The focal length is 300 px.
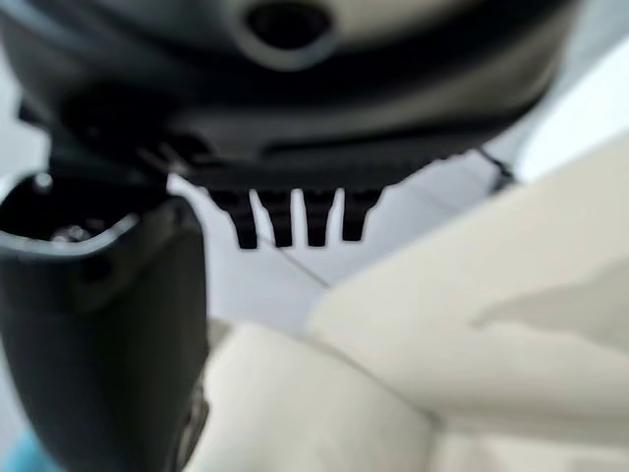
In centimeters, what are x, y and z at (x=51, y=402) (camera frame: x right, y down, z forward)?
(-6.9, 4.1, 7.8)

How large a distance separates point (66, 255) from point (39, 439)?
6.3cm

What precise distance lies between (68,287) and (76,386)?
32 mm

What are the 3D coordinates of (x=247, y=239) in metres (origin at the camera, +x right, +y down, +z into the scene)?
(-0.030, -0.003, 0.133)

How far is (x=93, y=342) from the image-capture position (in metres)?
0.075

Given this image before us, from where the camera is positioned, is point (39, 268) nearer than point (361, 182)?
Yes

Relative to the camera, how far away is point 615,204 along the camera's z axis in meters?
0.231

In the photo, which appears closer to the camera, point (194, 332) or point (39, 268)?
point (39, 268)

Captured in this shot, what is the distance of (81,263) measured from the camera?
0.211 feet

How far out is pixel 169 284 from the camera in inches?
3.46

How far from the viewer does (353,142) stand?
2.42 inches

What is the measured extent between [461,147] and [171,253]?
80 mm

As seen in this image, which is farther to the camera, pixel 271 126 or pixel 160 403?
pixel 160 403

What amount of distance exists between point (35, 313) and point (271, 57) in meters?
0.073

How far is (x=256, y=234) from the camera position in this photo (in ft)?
0.441

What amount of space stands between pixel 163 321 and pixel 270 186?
0.052 m

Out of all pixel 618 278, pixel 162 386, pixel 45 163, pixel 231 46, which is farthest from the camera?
pixel 618 278

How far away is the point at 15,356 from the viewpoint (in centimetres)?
7.2

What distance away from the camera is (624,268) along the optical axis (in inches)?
7.93

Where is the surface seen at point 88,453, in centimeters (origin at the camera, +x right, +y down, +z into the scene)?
(-6.4, 5.9, 8.4)

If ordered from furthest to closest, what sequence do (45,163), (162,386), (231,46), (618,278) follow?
(618,278)
(162,386)
(45,163)
(231,46)

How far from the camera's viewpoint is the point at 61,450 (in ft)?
0.269
